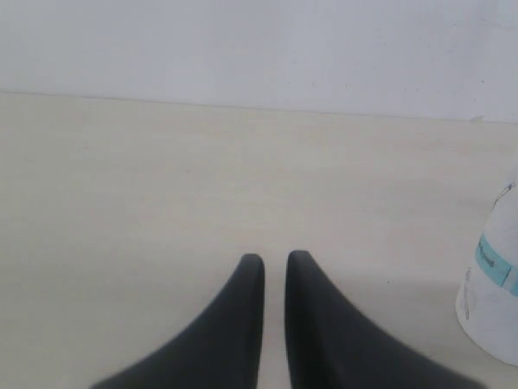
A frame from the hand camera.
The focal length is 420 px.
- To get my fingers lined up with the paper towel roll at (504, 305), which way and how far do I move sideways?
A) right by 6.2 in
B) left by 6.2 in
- A
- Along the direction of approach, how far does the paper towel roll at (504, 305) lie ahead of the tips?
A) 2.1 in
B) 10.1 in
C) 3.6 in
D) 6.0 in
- D
